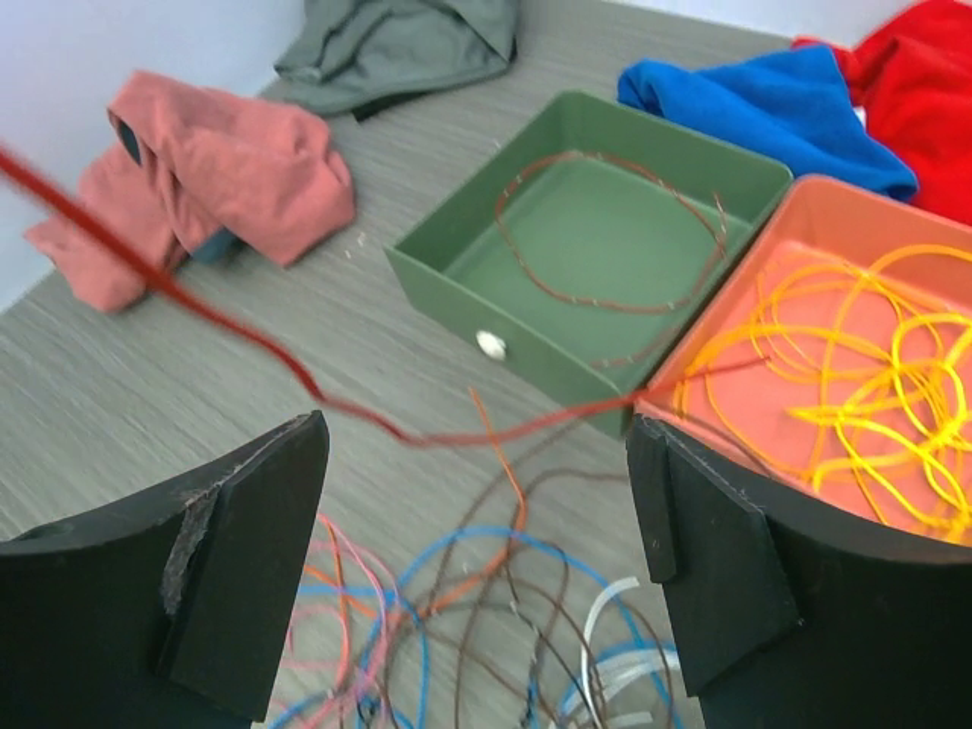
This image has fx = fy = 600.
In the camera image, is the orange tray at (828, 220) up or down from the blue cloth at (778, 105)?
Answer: Down
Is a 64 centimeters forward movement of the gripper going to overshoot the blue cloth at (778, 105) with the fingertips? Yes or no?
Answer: Yes
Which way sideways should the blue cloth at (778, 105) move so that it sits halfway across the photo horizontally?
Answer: Left
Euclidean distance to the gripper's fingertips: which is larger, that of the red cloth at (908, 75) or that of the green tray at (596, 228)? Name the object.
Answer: The red cloth
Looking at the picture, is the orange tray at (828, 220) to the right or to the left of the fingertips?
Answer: Right
